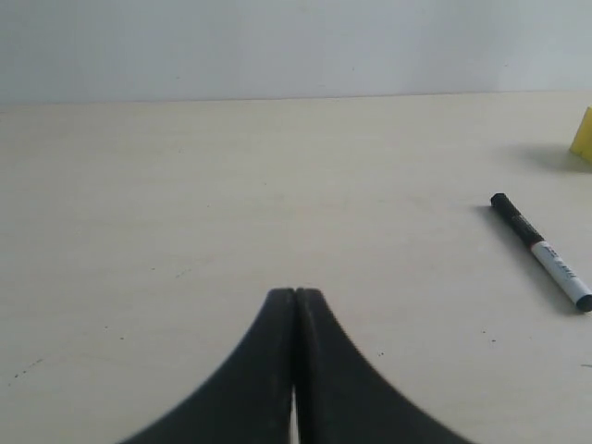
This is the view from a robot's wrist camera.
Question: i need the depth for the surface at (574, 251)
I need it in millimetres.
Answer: 413 millimetres

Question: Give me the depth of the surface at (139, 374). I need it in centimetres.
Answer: 29.7 centimetres

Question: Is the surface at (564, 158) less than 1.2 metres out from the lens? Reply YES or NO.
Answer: YES

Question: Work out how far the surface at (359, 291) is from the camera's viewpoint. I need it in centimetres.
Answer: 36.4 centimetres

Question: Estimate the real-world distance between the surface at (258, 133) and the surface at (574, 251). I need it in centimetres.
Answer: 37.1 centimetres

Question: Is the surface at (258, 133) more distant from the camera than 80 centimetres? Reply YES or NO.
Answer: NO

